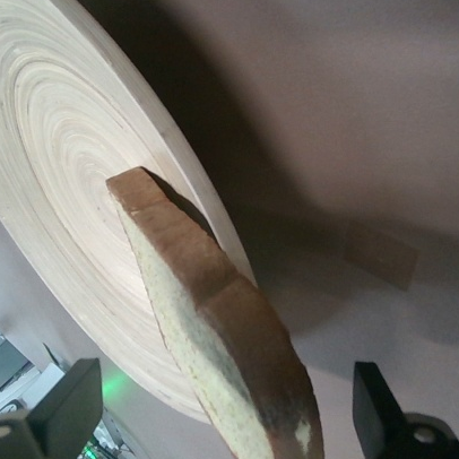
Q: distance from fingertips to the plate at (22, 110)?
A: about 23cm
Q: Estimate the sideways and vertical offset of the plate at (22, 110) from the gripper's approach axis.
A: left: 15cm, up: 11cm
